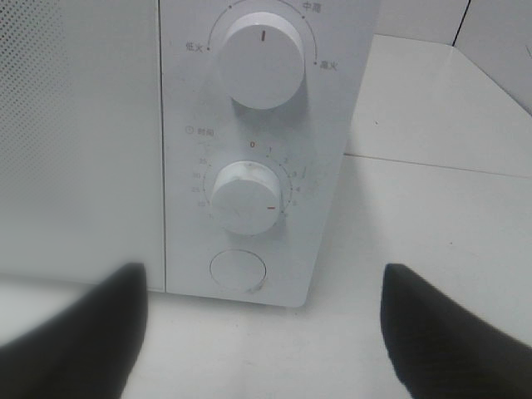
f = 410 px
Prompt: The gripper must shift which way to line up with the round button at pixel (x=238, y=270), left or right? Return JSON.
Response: {"estimate": "left"}

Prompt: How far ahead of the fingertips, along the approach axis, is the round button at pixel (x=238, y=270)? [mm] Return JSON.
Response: {"estimate_mm": 124}

